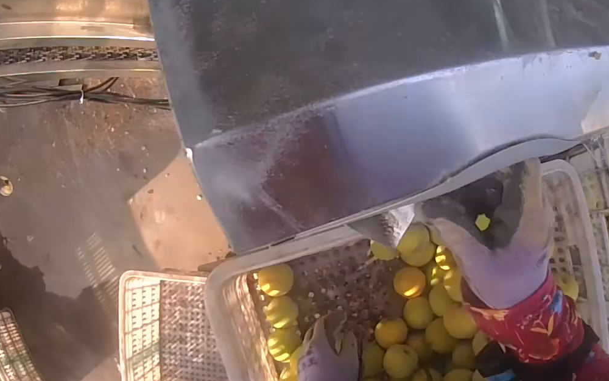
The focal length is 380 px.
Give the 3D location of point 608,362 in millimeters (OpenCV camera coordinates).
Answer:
(269, 144, 223)

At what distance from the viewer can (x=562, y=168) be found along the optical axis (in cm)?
43.9

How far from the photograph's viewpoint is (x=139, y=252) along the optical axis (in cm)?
136.8

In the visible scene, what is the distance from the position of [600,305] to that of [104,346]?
170.0 centimetres

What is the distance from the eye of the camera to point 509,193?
8.32 inches

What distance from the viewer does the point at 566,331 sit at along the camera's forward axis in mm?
229

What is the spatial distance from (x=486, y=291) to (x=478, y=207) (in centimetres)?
6.4

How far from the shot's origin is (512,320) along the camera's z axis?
9.33 inches

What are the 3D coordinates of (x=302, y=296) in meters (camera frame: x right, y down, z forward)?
(-0.005, 0.184, 0.638)

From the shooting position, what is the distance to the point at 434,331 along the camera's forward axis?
57.1 centimetres

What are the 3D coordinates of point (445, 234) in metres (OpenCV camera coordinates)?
(0.093, 0.028, 0.234)

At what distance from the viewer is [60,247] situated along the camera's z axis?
56.56 inches

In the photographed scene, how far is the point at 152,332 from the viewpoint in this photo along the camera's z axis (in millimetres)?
1101

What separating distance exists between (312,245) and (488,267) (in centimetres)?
20.4

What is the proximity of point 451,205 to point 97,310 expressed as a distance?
1.597m

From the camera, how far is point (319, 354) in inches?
15.00
